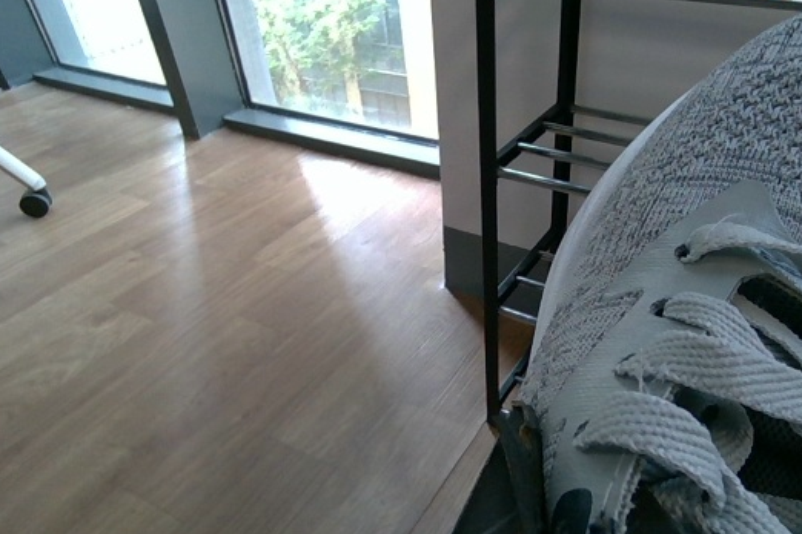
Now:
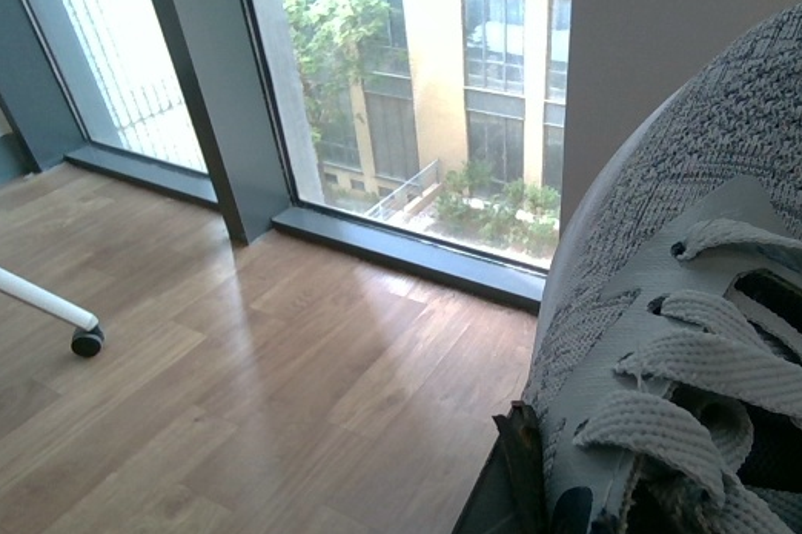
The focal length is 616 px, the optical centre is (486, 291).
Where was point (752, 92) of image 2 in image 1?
moved
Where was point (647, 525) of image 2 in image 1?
on the gripper
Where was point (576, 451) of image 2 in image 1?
on the gripper
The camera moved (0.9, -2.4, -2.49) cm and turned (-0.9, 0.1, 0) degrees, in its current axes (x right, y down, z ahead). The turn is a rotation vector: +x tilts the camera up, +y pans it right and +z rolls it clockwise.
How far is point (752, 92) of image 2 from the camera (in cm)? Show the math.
Same point in image 1: it moved, so can't triangulate
Estimated depth: about 12.5 cm
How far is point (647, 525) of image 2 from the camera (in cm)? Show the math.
Same point in image 1: it moves with the camera, so can't triangulate
Estimated depth: about 6.8 cm
